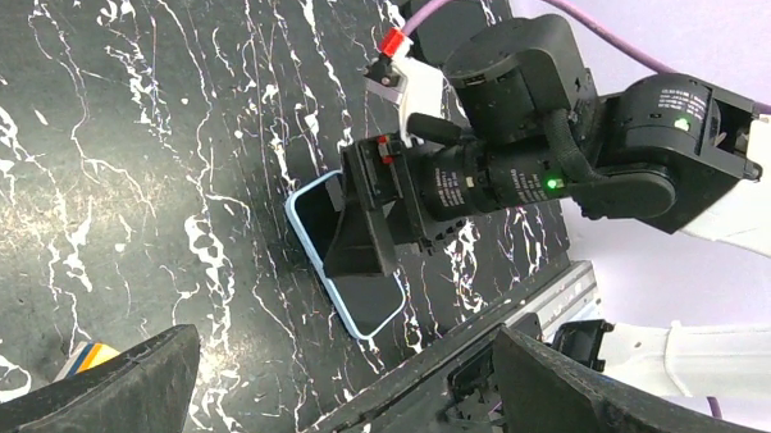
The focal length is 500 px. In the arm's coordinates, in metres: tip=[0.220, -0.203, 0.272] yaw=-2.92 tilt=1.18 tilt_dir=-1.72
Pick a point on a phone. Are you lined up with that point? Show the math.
Phone: pixel (368, 301)
Spot straight below the gripper: (101, 348)
Offset right in the image ≈ 0.236 m
Offset up in the image ≈ 0.051 m
Image right, in the arm's axes = (cos(yaw), sin(yaw)) = (cos(-2.92), sin(-2.92)) = (-0.976, -0.220)
Image up, in the arm's axes = (-sin(yaw), cos(yaw)) = (0.220, -0.976)
Move = offset right × image right + offset up × image up = 0.236 × (-0.976, -0.220) + 0.051 × (0.220, -0.976) = (-0.219, -0.102) m
New position = tip + move = (0.220, -0.203) + (-0.219, -0.102) = (0.001, -0.305) m
Distance to move = √((-0.219)² + (-0.102)²) = 0.242 m
Lined up (within 0.02 m)? 0.242 ≥ 0.02, so no
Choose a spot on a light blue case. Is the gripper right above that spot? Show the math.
Light blue case: pixel (297, 224)
Spot straight below the gripper: (101, 348)
Offset right in the image ≈ 0.146 m
Offset up in the image ≈ 0.111 m
Image right, in the arm's axes = (cos(yaw), sin(yaw)) = (cos(-2.92), sin(-2.92)) = (-0.976, -0.220)
Image up, in the arm's axes = (-sin(yaw), cos(yaw)) = (0.220, -0.976)
Move = offset right × image right + offset up × image up = 0.146 × (-0.976, -0.220) + 0.111 × (0.220, -0.976) = (-0.118, -0.140) m
New position = tip + move = (0.220, -0.203) + (-0.118, -0.140) = (0.102, -0.343) m
Distance to move = √((-0.118)² + (-0.140)²) = 0.183 m
Lined up (within 0.02 m)? 0.183 ≥ 0.02, so no
